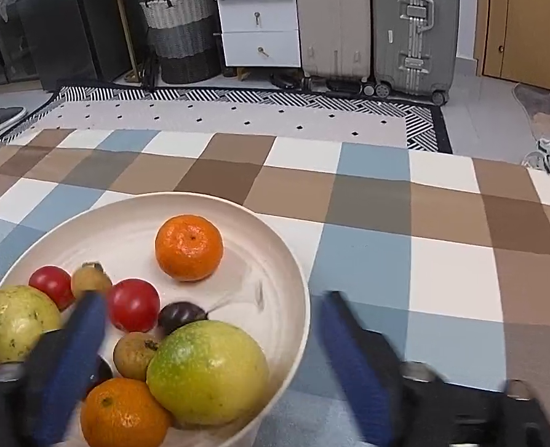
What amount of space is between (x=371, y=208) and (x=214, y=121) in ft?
4.710

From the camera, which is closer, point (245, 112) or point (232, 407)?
point (232, 407)

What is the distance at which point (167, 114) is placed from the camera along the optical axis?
1.751 m

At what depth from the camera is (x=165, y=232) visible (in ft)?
0.839

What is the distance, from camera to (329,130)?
5.023 ft

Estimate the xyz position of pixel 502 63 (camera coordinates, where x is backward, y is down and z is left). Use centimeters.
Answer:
(-190.3, -95.0, -147.8)

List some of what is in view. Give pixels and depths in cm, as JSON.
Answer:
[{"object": "green-yellow fruit", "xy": [207, 371], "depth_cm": 16.6}, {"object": "patterned rug", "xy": [256, 110], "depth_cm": 170.1}, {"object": "yellow guava", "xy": [19, 321], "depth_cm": 18.3}, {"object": "cream plate", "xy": [280, 270], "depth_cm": 25.9}]

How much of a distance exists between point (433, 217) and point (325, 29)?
63.06 inches

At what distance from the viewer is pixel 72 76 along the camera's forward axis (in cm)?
203.7

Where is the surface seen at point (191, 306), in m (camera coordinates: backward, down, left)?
(-0.231, 0.053, 0.052)

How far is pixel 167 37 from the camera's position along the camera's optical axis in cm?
182.0

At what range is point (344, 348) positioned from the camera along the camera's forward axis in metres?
0.097

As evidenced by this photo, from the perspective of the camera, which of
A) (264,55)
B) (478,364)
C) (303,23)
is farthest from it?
(264,55)

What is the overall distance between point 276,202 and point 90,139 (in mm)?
294

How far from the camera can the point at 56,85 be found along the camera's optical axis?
6.937ft

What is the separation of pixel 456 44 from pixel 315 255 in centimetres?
164.6

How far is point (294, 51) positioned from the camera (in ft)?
5.759

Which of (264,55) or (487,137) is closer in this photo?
(487,137)
